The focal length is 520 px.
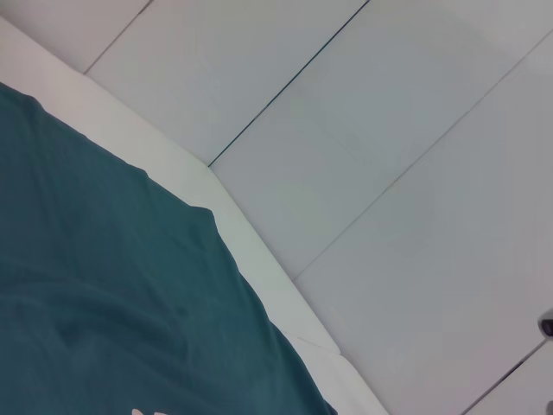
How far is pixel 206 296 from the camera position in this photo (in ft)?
1.978

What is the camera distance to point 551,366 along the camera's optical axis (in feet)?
2.504

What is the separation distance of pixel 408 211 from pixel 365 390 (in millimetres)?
325

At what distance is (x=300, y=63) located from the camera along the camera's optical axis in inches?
46.74

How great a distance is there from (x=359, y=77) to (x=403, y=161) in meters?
0.228

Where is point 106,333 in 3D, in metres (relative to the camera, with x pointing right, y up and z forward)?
(-0.121, -0.090, 0.388)

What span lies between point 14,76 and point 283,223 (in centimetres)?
59.1

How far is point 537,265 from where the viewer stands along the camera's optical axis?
2.684 feet

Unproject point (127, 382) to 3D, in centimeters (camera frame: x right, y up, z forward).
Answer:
(-9.9, -11.8, 36.6)

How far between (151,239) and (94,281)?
174 mm

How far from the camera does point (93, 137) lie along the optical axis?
0.736 meters

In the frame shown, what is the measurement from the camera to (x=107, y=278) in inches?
18.00

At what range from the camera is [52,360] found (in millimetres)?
314

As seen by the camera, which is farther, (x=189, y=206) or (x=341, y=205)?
(x=341, y=205)

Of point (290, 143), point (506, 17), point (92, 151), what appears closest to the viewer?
point (92, 151)

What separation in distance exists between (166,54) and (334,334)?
61.4cm

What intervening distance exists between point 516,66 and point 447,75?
0.119m

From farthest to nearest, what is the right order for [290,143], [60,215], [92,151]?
[290,143] > [92,151] > [60,215]

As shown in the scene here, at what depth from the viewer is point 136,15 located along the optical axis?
3.096 ft

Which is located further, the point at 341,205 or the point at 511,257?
the point at 341,205

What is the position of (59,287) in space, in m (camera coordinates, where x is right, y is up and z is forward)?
(-0.148, -0.053, 0.370)

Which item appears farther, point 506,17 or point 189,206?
point 506,17

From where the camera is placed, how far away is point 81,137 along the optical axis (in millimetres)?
674
